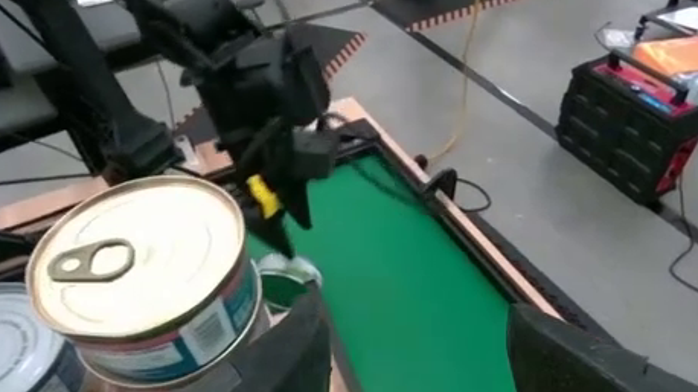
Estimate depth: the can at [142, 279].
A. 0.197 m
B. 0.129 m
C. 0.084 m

A.

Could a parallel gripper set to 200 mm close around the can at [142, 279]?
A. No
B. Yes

B.

